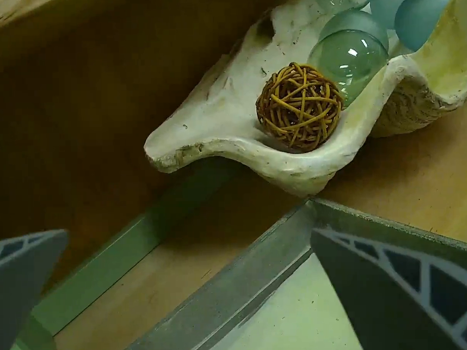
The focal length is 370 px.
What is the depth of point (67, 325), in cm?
50.5
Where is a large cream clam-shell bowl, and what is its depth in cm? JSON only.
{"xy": [425, 84], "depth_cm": 30.7}
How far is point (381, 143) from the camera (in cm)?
47.7
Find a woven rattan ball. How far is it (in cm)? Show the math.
Pixel: (298, 105)
Opposite edges: (276, 138), (323, 75)
Span in pixels = √((323 - 276)² + (138 - 75)²) = 79 px
Real span ≈ 7.9 cm
Distance = focal length × real span / span in pixels = 370 × 7.9 / 79 = 37.0 cm
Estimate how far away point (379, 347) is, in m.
0.078
